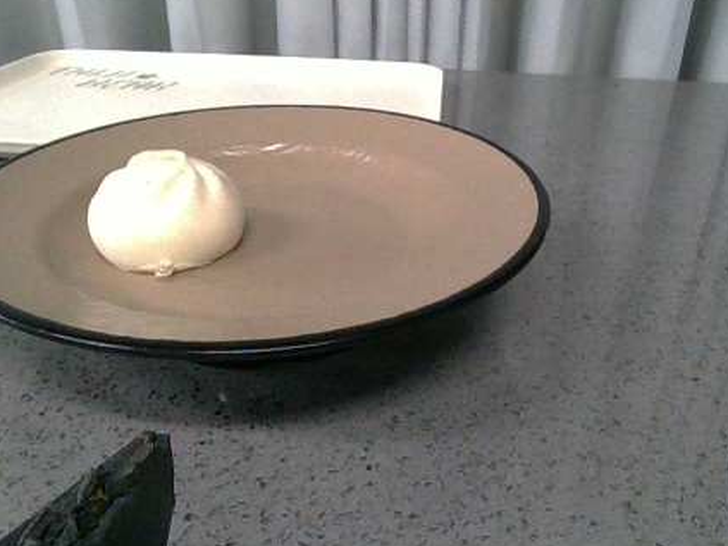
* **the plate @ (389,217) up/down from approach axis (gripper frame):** down 5 cm
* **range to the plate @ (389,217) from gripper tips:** 21 cm
